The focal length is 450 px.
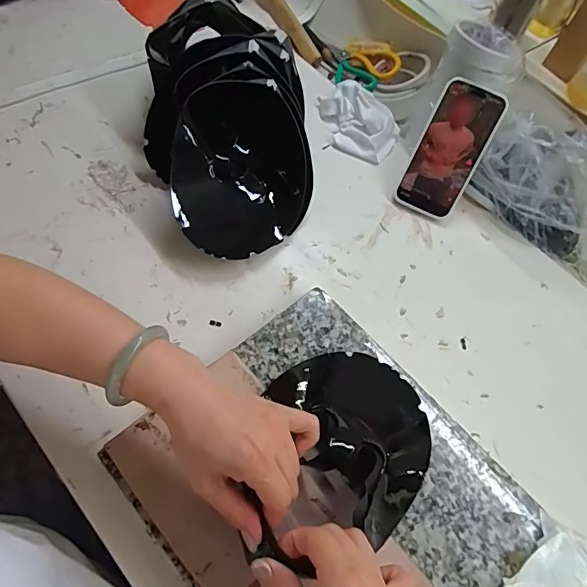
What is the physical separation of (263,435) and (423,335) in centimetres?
28.0

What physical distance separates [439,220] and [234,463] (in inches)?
17.64

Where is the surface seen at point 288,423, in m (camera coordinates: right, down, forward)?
(-0.004, 0.100, 0.348)

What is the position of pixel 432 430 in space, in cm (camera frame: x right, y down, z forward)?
(13.7, 13.6, 45.2)

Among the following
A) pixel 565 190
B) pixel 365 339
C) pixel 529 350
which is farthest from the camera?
pixel 565 190

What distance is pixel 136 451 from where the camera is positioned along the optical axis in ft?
1.308

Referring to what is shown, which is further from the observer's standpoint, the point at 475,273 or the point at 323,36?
the point at 323,36

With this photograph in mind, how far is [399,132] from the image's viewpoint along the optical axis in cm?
68.5

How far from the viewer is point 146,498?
385 millimetres

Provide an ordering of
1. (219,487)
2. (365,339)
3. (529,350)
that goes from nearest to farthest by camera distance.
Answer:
1. (219,487)
2. (365,339)
3. (529,350)

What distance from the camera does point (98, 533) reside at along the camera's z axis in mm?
389

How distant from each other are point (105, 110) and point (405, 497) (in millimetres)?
612

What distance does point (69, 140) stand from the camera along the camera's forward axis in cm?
59.3

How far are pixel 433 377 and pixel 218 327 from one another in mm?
245

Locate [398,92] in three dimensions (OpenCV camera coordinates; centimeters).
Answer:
(16.1, -30.9, 70.6)

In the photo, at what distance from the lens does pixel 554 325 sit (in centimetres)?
56.3

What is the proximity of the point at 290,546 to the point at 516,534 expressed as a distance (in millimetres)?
231

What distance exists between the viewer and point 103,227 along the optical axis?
0.536 metres

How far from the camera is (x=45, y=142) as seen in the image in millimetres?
590

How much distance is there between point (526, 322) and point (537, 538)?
246mm

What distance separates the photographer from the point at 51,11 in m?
0.703

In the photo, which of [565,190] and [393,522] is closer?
[393,522]

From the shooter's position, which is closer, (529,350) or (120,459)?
(120,459)
